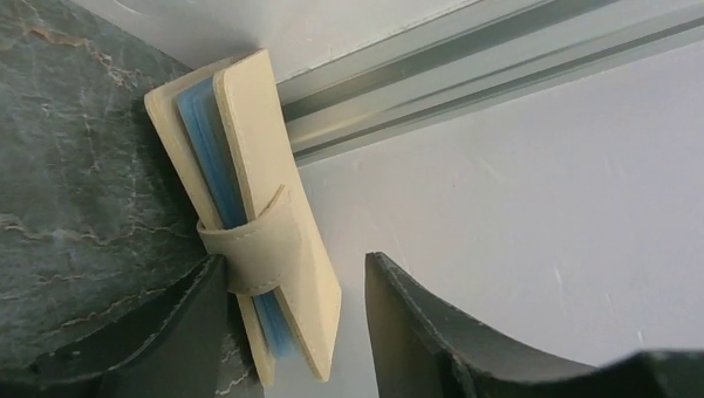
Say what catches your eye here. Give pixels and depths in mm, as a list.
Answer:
- wallet [257, 215]: 143 mm
- blue cards [202, 132]: 138 mm

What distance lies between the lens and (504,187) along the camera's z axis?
20.0cm

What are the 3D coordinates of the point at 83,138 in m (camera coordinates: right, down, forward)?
(-0.073, -0.016, 0.130)

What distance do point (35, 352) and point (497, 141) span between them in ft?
0.561

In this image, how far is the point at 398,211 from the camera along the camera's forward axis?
0.216 m

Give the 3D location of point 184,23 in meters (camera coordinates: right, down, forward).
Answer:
(-0.055, -0.057, 0.160)

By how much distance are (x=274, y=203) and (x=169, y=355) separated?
0.240 feet

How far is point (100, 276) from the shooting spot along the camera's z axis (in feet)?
0.408

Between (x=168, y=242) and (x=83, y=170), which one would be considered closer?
(x=83, y=170)

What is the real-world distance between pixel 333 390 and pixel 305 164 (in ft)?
0.329

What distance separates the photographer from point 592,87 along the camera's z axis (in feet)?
0.631

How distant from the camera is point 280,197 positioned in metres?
0.153

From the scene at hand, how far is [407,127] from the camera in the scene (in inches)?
8.53

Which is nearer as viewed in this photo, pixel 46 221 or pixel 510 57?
pixel 46 221

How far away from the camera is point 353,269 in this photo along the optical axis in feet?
0.712

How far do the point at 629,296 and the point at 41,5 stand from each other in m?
0.199

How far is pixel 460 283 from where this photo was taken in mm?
199

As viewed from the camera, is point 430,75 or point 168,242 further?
point 430,75
